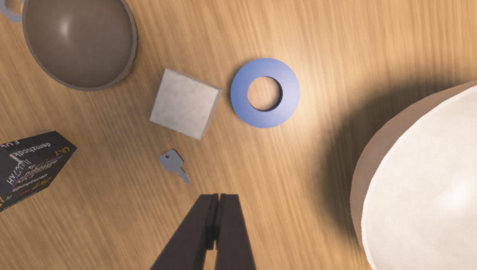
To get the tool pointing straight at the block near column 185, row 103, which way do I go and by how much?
left by 3.7 cm, then up by 2.8 cm
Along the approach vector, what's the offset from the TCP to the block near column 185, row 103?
9.6 cm
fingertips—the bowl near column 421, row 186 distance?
24.4 cm
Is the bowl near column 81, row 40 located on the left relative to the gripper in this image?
yep
